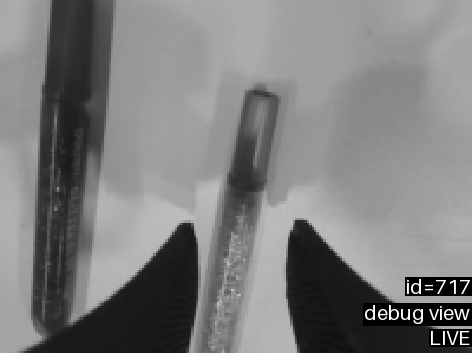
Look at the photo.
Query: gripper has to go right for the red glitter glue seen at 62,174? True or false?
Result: False.
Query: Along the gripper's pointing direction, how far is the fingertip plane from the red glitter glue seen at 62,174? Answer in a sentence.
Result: Along the tool axis, the red glitter glue seen at 62,174 sits beyond the tool tip by 1.4 centimetres.
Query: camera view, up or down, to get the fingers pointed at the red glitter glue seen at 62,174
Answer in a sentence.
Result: In the wrist camera frame, the gripper points at the red glitter glue seen at 62,174 by going up.
